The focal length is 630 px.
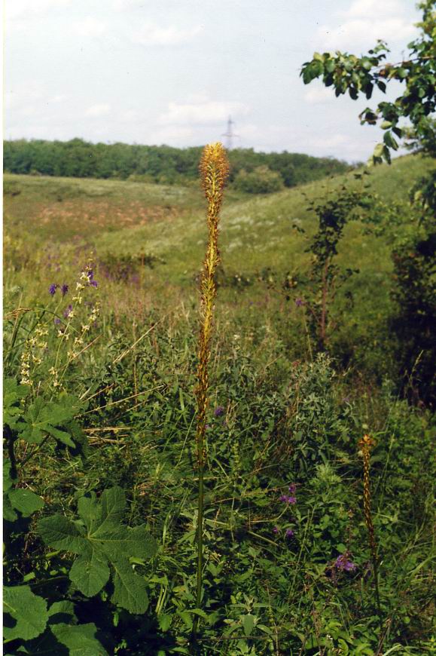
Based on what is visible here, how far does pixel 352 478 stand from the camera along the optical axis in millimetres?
3770

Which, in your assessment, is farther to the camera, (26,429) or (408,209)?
(408,209)

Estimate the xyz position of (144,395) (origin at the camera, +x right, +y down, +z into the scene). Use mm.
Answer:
(-461, 421, 3945)

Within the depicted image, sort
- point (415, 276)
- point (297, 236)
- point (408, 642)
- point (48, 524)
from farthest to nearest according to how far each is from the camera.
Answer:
1. point (297, 236)
2. point (415, 276)
3. point (408, 642)
4. point (48, 524)

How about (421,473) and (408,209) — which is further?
(408,209)

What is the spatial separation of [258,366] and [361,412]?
0.97m

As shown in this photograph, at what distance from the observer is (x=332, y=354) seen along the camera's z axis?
709cm

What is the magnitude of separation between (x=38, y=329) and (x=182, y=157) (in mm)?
47954

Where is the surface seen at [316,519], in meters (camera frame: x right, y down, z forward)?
(0.55, 1.08, 3.54)

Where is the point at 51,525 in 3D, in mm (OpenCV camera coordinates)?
(-497, 590, 1883)

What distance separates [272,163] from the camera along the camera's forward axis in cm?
4619

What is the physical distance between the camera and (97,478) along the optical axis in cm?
318

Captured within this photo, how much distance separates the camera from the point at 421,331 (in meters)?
7.12

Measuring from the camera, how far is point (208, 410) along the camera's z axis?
3947mm

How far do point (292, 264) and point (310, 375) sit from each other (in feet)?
36.8

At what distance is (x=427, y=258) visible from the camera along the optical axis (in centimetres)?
716

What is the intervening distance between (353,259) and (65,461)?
11721 millimetres

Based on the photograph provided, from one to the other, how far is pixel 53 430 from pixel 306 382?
248 centimetres

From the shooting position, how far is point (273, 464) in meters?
3.63

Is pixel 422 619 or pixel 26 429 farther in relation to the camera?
pixel 422 619

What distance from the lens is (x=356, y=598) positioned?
3.08 meters

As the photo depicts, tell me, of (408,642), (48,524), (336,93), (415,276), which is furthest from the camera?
(415,276)

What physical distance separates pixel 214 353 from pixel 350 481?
130cm
